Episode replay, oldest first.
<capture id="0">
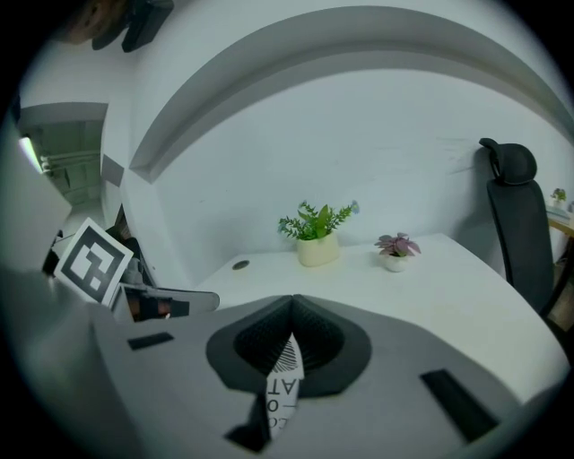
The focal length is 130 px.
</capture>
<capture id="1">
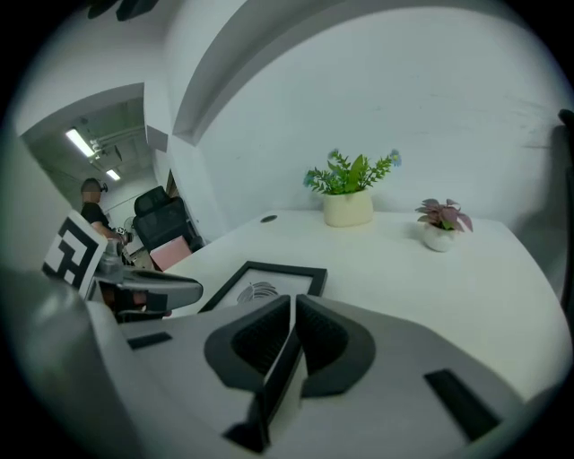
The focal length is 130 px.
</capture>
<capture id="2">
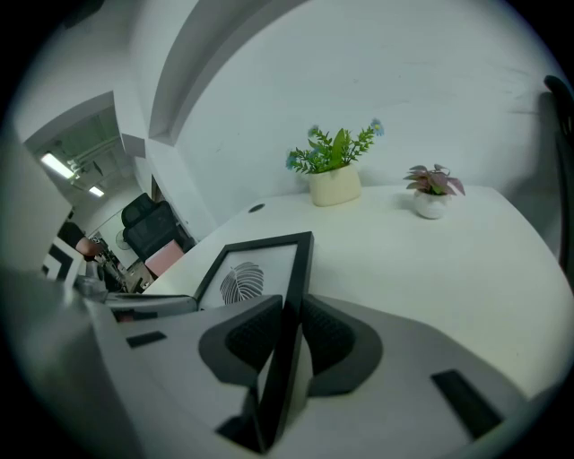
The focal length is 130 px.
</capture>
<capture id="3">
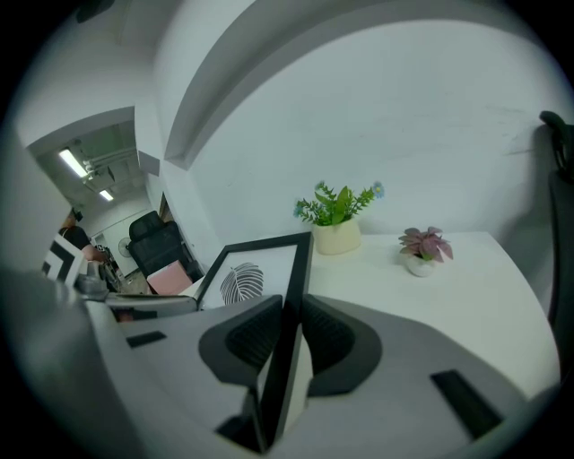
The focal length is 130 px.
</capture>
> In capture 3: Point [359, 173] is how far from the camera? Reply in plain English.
Point [359, 173] lies at roughly 325 mm from the camera.
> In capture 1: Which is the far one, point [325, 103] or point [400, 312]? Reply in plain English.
Comparing point [400, 312] and point [325, 103], the more distant object is point [325, 103].
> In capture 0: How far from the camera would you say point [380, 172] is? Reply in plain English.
The distance between the camera and point [380, 172] comes out to 346 mm.
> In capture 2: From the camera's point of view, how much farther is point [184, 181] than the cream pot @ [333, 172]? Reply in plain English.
Point [184, 181] is more remote from the camera than the cream pot @ [333, 172] by 597 mm.
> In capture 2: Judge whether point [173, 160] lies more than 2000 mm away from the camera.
No
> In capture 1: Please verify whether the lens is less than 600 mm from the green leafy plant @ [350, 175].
Yes
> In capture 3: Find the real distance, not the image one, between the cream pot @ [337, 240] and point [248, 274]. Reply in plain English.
Taking depth into account, the cream pot @ [337, 240] and point [248, 274] are 232 mm apart.
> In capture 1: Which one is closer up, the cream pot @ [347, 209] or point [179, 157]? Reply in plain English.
Comparing the cream pot @ [347, 209] and point [179, 157], the smaller distance from the camera belongs to the cream pot @ [347, 209].
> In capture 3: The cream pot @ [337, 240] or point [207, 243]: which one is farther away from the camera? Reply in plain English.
Of the two, the cream pot @ [337, 240] and point [207, 243], the farther is point [207, 243].
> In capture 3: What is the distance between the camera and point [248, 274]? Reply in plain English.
Seen from the camera, point [248, 274] lies at a depth of 149 mm.
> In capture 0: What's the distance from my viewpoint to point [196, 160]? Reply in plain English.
Point [196, 160] appears at a camera distance of 524 mm.
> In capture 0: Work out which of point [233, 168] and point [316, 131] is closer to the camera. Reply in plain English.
Of point [233, 168] and point [316, 131], nearest the camera position is point [316, 131].
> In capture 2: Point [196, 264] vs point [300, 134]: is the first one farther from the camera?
No
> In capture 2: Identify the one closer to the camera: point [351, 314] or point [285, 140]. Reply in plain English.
When point [351, 314] and point [285, 140] are compared by distance to the camera, the closer is point [351, 314].
